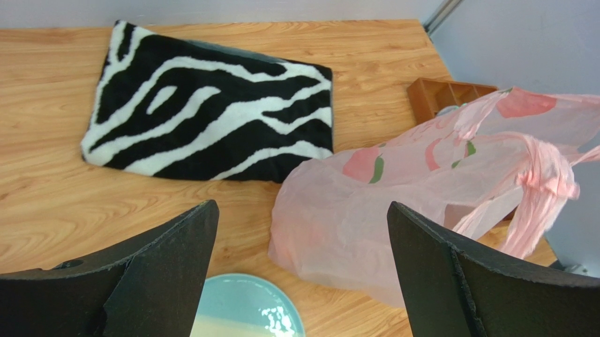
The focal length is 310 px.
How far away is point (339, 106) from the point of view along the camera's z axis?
62.7 centimetres

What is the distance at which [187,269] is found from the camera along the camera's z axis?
11.1cm

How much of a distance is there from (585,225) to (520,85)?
358mm

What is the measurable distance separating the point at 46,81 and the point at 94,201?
7.94 inches

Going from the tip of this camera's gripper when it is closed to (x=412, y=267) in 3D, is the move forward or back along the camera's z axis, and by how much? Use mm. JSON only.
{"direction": "back", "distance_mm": 33}

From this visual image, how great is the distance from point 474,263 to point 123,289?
87 mm

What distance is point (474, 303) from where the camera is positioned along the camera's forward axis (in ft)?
0.245

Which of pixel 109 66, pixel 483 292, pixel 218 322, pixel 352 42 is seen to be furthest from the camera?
pixel 352 42

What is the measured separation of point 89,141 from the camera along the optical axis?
1.317ft

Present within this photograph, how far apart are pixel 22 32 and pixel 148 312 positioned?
23.38 inches

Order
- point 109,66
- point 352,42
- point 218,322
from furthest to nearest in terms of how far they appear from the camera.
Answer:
point 352,42 > point 109,66 > point 218,322

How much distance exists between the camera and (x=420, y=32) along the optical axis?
32.62 inches

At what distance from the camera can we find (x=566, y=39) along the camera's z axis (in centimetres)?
63.6

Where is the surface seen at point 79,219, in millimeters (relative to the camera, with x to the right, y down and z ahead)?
(-296, 63, 397)

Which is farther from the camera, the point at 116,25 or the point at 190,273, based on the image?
the point at 116,25

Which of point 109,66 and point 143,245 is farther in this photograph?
point 109,66

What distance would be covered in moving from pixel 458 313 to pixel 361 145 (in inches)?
21.27

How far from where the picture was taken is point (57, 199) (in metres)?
0.397

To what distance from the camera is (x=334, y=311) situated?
1.545 feet

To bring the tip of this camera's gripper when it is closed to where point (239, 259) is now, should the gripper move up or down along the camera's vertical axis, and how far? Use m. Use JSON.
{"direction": "down", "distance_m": 0.112}

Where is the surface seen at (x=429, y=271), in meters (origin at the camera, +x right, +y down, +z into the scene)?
(0.042, 0.033, 0.101)

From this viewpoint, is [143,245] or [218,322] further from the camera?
[218,322]

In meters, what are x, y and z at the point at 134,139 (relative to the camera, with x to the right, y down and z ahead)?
(-0.245, -0.046, 0.436)

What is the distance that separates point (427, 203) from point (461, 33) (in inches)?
29.29

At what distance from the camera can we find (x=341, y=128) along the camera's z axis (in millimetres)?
608

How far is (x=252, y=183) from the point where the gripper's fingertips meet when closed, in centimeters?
36.1

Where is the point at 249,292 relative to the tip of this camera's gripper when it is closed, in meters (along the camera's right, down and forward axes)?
(-0.077, 0.152, 0.280)
